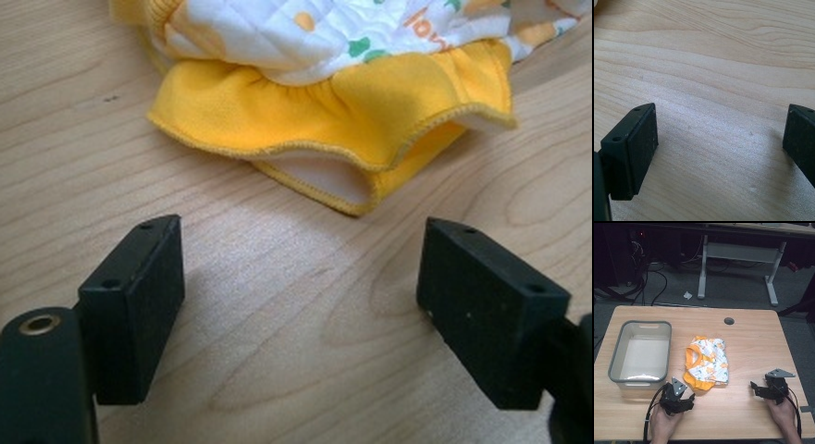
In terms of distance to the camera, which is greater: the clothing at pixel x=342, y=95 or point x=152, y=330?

clothing at pixel x=342, y=95

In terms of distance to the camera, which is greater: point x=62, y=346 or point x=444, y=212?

point x=444, y=212

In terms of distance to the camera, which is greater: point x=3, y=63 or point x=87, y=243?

point x=3, y=63

